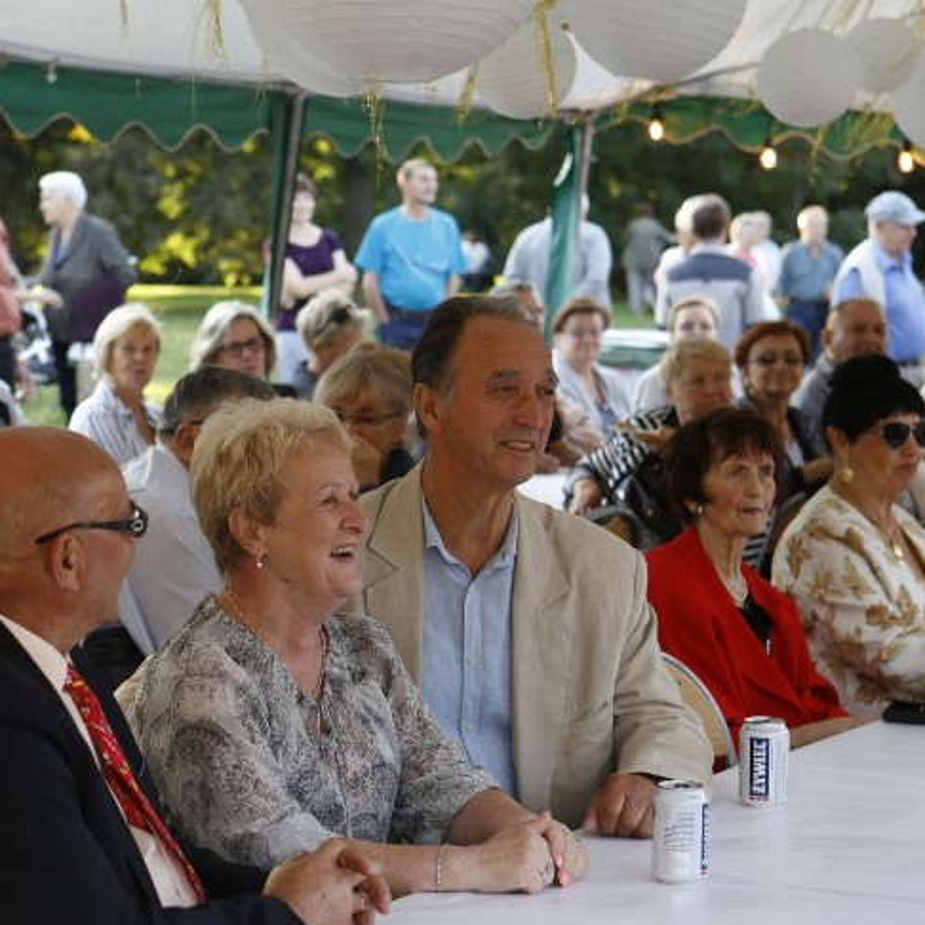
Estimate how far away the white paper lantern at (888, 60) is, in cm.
672.3
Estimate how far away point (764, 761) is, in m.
2.77
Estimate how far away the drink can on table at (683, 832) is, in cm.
234.8
